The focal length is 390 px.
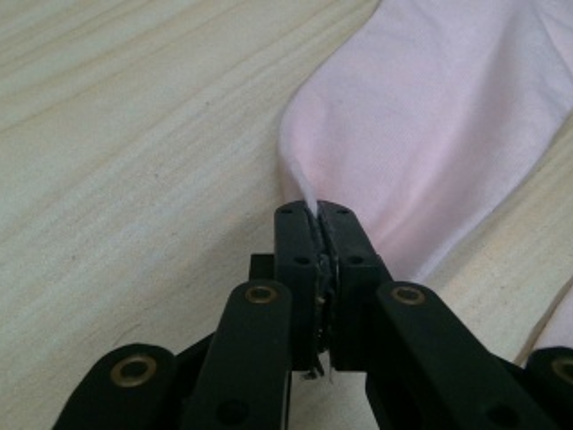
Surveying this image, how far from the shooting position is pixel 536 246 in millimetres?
122

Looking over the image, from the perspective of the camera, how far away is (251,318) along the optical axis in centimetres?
6.4

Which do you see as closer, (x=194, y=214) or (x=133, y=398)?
(x=133, y=398)

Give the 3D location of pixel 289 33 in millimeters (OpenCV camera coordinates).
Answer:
(1, -63, 135)

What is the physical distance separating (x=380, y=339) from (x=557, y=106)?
4.61 inches

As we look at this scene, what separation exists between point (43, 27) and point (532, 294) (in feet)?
0.58

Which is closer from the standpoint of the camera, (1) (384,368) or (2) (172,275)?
(1) (384,368)

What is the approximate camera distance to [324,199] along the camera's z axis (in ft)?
0.34

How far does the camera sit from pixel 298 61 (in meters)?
0.13

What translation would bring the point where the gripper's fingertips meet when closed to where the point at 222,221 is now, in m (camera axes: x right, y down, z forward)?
(-0.026, -0.006, 0.001)

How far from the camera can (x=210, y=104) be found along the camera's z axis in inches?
4.89

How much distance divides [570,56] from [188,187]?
0.14 meters

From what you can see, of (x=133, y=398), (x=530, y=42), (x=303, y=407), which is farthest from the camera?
(x=530, y=42)

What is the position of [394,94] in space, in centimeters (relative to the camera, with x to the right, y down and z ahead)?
(3.2, -3.6, 11.6)

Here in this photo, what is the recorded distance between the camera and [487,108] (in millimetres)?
133

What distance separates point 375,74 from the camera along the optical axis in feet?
0.39

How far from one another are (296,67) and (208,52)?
0.03 metres

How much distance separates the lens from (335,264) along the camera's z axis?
0.08 metres

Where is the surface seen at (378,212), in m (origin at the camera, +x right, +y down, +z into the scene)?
(0.024, -0.001, 0.102)

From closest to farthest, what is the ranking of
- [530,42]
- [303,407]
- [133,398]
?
1. [133,398]
2. [303,407]
3. [530,42]

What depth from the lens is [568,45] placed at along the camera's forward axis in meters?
0.14

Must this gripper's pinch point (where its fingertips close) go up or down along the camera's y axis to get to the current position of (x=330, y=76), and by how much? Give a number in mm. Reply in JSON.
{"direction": "up", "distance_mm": 51}

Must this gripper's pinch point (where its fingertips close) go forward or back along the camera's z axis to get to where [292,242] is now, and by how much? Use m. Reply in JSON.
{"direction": "back", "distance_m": 0.031}

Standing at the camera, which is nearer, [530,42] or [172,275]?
[172,275]

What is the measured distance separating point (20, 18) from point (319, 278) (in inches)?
5.18

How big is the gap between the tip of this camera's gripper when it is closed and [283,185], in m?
0.02

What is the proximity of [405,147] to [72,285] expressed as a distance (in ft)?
0.33
